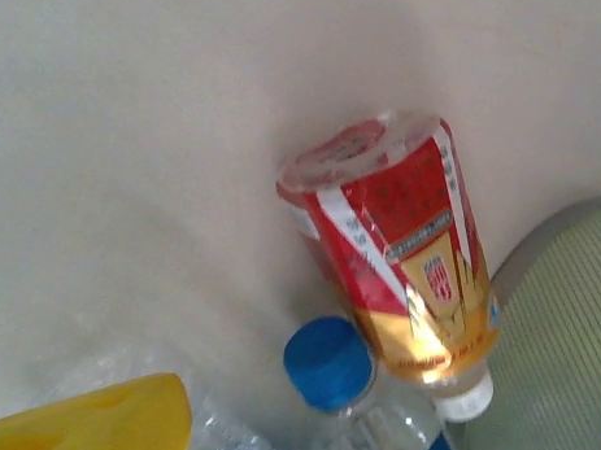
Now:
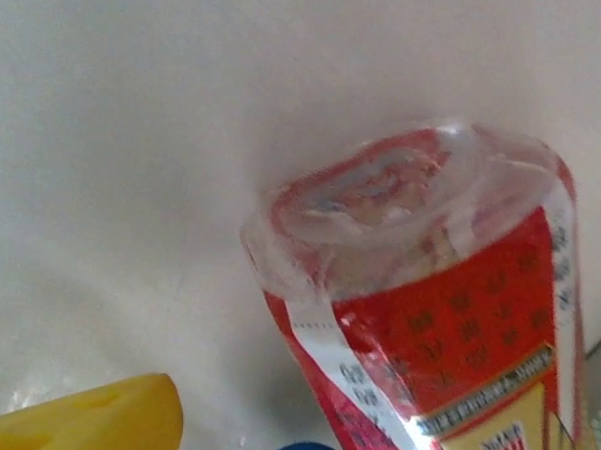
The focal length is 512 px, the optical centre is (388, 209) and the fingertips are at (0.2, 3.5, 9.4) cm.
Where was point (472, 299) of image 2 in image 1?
[405, 182]
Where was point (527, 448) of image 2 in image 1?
[447, 271]
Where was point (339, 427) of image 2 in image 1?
[347, 270]
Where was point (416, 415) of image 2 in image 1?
[386, 245]
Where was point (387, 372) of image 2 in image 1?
[369, 220]
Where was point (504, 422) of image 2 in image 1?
[431, 253]
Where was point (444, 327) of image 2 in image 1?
[394, 196]
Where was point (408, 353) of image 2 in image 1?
[378, 209]
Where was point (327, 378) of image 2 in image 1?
[340, 233]
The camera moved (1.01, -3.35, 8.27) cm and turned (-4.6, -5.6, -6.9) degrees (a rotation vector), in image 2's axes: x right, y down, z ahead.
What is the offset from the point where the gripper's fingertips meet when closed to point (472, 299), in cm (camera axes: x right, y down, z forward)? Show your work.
In image 1: (405, 182)
Lens distortion: small
With the camera's turn undone = (405, 182) rotated by (4.6, 5.6, 6.9) degrees = (461, 146)
Shift in y = 146 - 299 = -153 px
Pixels from centre = 146 - 209 = -63 px
Depth = (focal length * move down - pixels from centre * move ahead) / shift = (512 * (-3.35) - (-63) * 8.27) / (-153) = (-1715.2 - (-521.01)) / (-153) = -1194.19 / (-153) = 7.8 cm
Right of the camera = (x - centre x) * depth / focal length = (472 - 388) * 7.8 / 512 = 1.3 cm
Down from the camera = (y - centre y) * depth / focal length = (299 - 209) * 7.8 / 512 = 1.4 cm
Offset = (right, down, depth) - fingertips = (1.3, 1.4, 7.8) - (0.2, 3.5, 9.4) = (1.1, -2.1, -1.6) cm
Is that point where the fingertips would close? no
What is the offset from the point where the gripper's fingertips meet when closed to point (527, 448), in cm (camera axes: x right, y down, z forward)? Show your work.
In image 1: (447, 271)
Lens distortion: small
With the camera's turn undone = (447, 271) rotated by (4.6, 5.6, 6.9) degrees = (492, 240)
Shift in y = 240 - 448 = -208 px
Pixels from centre = 240 - 209 = 31 px
Depth = (focal length * move down - pixels from centre * move ahead) / shift = (512 * (-3.35) - 31 * 8.27) / (-208) = (-1715.2 - 256.37) / (-208) = -1971.57 / (-208) = 9.5 cm
Right of the camera = (x - centre x) * depth / focal length = (527 - 388) * 9.5 / 512 = 2.6 cm
Down from the camera = (y - centre y) * depth / focal length = (448 - 209) * 9.5 / 512 = 4.4 cm
Offset = (right, down, depth) - fingertips = (2.6, 4.4, 9.5) - (0.2, 3.5, 9.4) = (2.4, 0.9, 0.1) cm
Is that point where the fingertips would close? maybe
